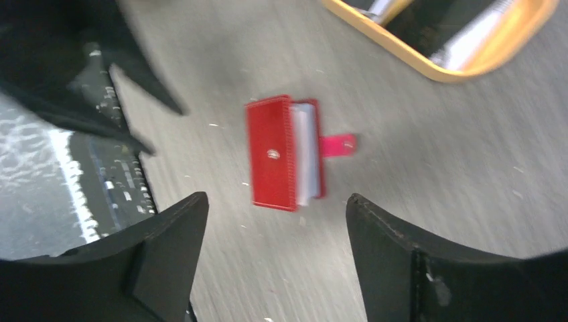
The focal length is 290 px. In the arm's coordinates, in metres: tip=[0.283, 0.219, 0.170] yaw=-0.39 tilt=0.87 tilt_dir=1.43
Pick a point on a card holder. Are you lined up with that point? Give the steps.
Card holder: at (289, 147)
Where the gripper would land if it went straight down: (320, 176)
Gap right in the picture ≈ -0.024 m
Gap up in the picture ≈ 0.029 m
Picture right, in the arm's axes = (cos(yaw), sin(yaw)) = (cos(-0.39), sin(-0.39)) = (0.925, -0.380)
Picture up, in the arm's axes = (-sin(yaw), cos(yaw)) = (0.380, 0.925)
Move = gap right × picture right + gap up × picture up = -0.024 × (0.925, -0.380) + 0.029 × (0.380, 0.925) = (-0.011, 0.036) m
Target = tip + move = (0.283, 0.219) + (-0.011, 0.036) = (0.272, 0.255) m
Length of the move = √((-0.011)² + 0.036²) = 0.038 m
Lined up (within 0.02 m)? 0.038 ≥ 0.02, so no
